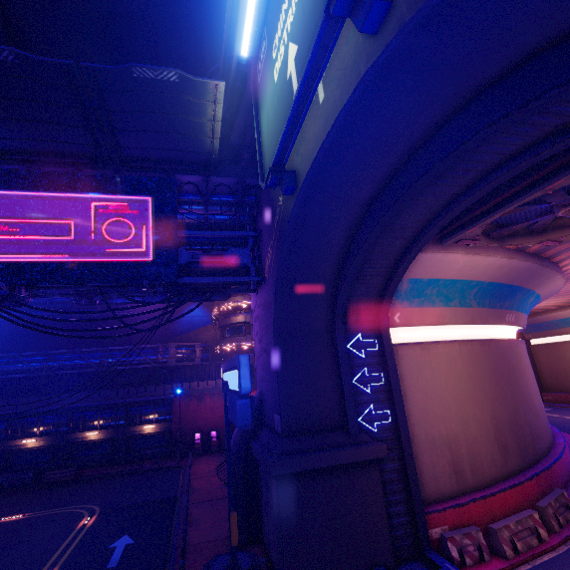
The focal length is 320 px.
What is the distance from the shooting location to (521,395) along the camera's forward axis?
18.6 metres

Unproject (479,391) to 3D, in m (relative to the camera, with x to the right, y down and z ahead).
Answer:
(9.53, 5.20, 16.28)

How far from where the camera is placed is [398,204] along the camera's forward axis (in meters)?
9.31

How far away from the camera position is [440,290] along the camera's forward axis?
1536 cm

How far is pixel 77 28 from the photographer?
5637cm

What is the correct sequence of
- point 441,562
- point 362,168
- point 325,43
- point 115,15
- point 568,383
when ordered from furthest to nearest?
point 115,15 → point 568,383 → point 441,562 → point 362,168 → point 325,43

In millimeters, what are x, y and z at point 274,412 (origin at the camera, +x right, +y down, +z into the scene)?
(-458, 5128, 13036)

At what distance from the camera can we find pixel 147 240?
41.6 ft

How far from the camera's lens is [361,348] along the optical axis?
13720mm

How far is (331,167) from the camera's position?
8612mm

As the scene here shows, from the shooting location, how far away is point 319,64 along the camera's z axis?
20.9 ft

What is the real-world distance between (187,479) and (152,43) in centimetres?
7211

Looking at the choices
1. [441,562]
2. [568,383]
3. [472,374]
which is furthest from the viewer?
[568,383]

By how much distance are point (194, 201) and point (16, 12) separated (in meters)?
72.7

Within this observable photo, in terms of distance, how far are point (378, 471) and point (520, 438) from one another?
989cm

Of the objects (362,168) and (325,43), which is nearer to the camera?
(325,43)

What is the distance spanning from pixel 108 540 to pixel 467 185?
2127cm

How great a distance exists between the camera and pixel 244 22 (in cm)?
1049

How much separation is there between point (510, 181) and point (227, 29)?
36.3 feet

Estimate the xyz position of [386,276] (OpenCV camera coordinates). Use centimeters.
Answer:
(409, -36, 1321)

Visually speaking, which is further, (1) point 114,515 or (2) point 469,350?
(1) point 114,515

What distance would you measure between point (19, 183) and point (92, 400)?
2547cm

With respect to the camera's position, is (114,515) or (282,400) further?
(114,515)
